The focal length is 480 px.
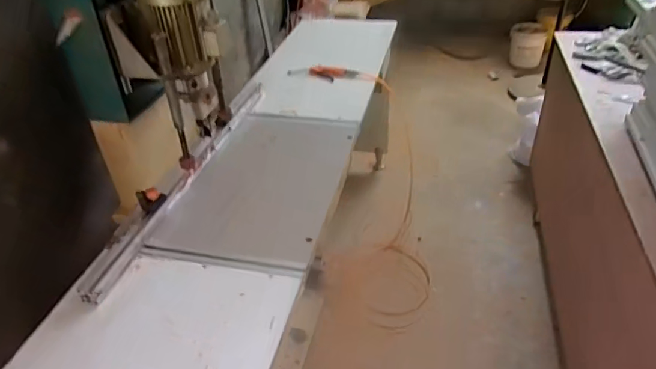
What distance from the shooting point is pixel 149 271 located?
3.405 ft

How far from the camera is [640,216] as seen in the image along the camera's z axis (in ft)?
3.60

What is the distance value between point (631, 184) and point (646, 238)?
197mm

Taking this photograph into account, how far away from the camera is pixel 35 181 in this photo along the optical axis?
3.839 feet

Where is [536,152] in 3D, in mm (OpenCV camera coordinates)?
(1046, -161, 2391)

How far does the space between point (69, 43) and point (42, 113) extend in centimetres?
23.7

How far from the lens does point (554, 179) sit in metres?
2.05

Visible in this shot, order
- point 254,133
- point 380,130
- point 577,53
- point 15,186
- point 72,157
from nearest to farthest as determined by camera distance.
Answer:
point 15,186
point 72,157
point 254,133
point 577,53
point 380,130

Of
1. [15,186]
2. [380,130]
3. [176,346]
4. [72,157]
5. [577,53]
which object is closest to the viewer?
[176,346]

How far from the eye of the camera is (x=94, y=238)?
133.1 centimetres

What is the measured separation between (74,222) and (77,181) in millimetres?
112

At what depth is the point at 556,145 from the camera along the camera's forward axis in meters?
2.06

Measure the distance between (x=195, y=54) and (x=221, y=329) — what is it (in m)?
0.60

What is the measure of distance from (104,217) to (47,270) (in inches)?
7.76

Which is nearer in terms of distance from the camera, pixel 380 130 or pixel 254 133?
pixel 254 133

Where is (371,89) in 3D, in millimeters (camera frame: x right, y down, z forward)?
(158, -344, 1735)

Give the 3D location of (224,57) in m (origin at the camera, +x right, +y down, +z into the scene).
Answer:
(-0.512, -0.627, 2.356)

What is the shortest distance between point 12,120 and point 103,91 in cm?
22.1

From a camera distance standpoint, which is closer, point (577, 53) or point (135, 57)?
point (135, 57)

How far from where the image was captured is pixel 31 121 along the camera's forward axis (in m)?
1.13

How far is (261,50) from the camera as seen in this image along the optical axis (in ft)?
8.49

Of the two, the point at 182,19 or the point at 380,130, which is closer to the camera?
the point at 182,19

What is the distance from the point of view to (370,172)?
2.54 meters
